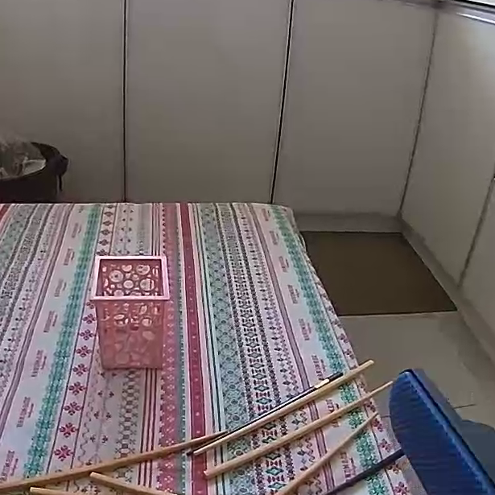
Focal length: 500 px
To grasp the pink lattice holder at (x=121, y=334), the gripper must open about 7.0 cm.
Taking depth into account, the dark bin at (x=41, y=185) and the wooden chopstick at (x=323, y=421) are 80.3 cm apart.
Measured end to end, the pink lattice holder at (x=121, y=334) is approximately 12.1 cm.
